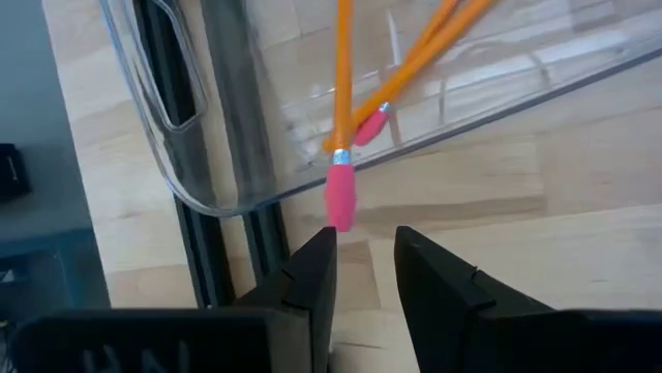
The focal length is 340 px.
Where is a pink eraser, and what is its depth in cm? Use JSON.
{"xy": [368, 131], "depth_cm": 21.2}
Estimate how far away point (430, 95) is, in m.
0.202
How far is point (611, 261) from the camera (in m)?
0.180
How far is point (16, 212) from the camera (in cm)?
165.4
